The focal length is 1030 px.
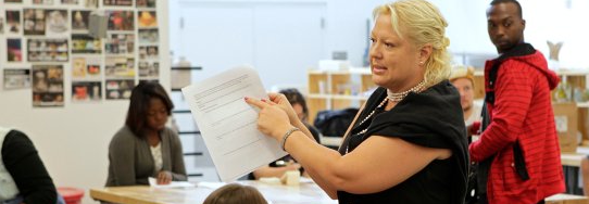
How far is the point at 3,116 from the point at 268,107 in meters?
4.50

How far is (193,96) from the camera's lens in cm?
255

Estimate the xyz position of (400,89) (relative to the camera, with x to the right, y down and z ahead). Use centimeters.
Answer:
(24, -3, 232)

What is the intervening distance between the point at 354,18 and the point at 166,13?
6817 mm

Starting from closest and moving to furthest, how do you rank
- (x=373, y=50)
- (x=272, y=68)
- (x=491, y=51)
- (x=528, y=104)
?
(x=373, y=50)
(x=528, y=104)
(x=491, y=51)
(x=272, y=68)

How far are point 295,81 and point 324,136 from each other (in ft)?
14.9

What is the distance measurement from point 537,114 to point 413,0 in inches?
78.7

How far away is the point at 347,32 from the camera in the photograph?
1353 cm

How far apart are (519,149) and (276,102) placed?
1834 millimetres

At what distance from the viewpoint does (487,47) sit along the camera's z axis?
10.7 metres

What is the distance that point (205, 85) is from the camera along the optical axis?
8.38 ft

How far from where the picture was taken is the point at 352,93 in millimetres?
11127

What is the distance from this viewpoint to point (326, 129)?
880 centimetres

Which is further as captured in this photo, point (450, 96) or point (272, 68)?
point (272, 68)

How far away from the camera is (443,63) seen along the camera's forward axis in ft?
7.62

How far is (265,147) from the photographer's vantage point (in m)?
2.49

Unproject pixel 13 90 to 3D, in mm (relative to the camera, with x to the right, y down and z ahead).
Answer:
(-1801, -73, 6574)

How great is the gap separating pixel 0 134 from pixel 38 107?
2.02 m

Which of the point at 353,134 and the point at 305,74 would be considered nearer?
the point at 353,134

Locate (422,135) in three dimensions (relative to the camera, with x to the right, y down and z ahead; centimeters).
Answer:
(28, 7, 222)

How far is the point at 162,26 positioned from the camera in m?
6.95

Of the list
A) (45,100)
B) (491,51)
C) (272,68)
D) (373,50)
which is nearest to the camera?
(373,50)
